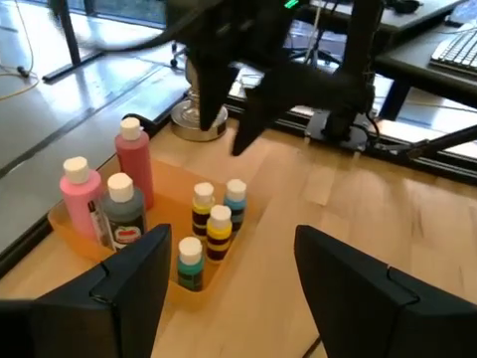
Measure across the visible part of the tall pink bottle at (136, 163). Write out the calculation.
Actual size ≈ 4.6 cm
Edge pixels: (119, 165), (150, 162)
Size in pixels = sqrt((150 - 119)^2 + (165 - 162)^2) = 31 px
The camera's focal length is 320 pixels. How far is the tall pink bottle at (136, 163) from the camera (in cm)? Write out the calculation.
Distance from the camera = focal length * actual size / size in pixels = 320 * 4.6 / 31 = 47.5 cm
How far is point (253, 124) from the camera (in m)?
0.28
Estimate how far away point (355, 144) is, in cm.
67.4
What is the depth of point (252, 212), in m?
0.56
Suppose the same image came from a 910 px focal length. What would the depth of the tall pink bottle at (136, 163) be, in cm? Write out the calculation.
Distance from the camera = focal length * actual size / size in pixels = 910 * 4.6 / 31 = 135.0 cm
